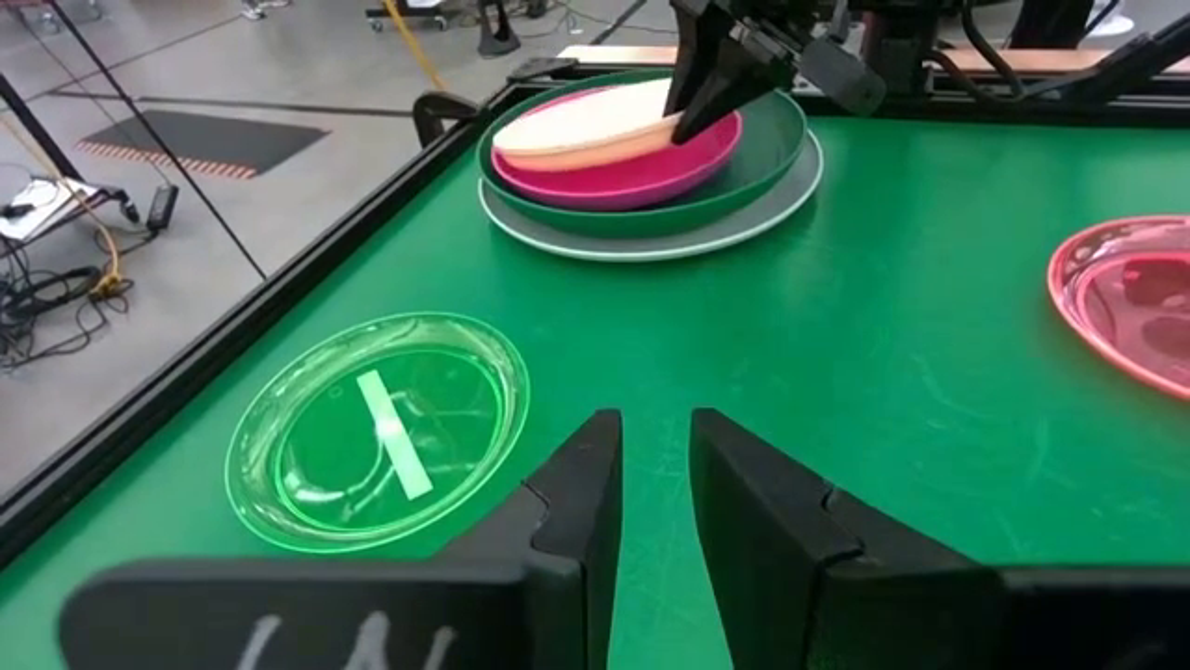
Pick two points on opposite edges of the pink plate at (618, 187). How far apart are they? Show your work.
True span ≈ 15.4 cm
Edge pixels: (513, 187), (729, 153)
Span in the image = √((729 - 513)² + (187 - 153)²) = 219 px
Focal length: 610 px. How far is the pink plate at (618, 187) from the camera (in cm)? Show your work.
Depth = focal length × true span / span in the image = 610 × 15.4 / 219 = 42.9 cm
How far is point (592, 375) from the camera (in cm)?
33.0
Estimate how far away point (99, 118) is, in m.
3.633
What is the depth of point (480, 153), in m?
0.464
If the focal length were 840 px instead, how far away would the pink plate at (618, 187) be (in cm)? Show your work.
Depth = focal length × true span / span in the image = 840 × 15.4 / 219 = 59.1 cm
